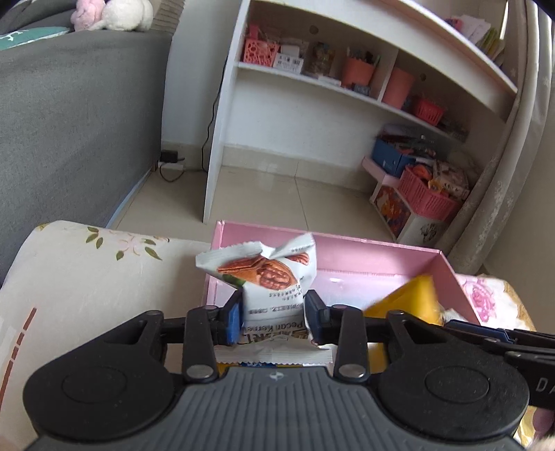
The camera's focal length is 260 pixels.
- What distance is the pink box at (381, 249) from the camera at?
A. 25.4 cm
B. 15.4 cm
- A.
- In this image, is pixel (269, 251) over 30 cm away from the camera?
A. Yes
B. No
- B.
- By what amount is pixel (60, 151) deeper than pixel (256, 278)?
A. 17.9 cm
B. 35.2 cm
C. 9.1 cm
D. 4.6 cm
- A.
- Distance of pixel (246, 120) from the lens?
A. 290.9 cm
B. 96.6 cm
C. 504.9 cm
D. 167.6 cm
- B.
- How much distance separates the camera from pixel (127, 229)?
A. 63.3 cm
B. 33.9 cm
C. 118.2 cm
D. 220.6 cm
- A.
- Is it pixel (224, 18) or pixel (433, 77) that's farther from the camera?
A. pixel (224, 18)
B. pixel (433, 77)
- B.
